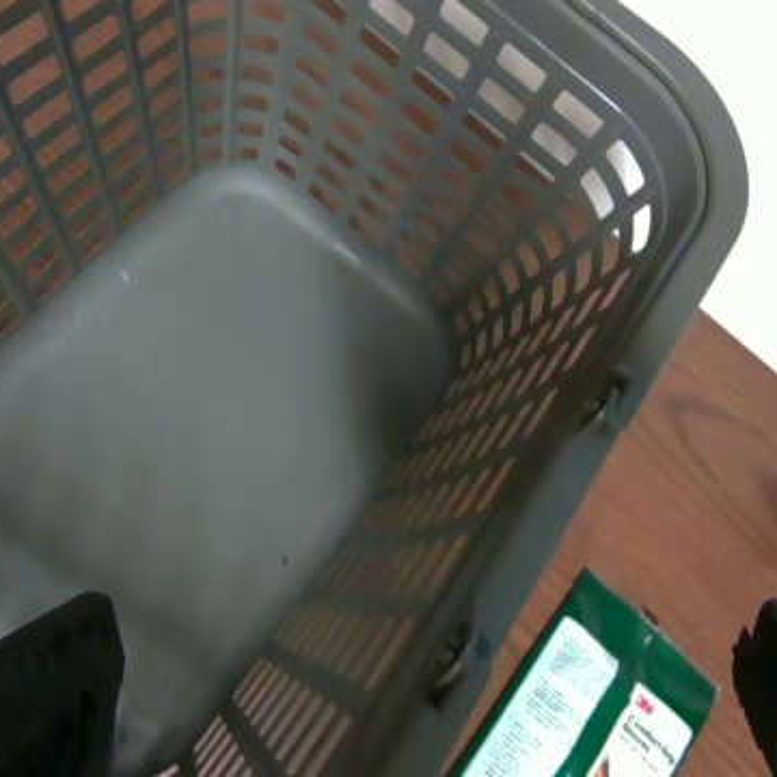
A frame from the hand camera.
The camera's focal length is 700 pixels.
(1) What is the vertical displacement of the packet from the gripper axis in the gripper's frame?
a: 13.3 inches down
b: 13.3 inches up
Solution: a: 13.3 inches down
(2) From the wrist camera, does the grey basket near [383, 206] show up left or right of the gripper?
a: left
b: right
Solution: a: left
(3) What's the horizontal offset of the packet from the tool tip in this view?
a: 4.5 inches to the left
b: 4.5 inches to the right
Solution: b: 4.5 inches to the right
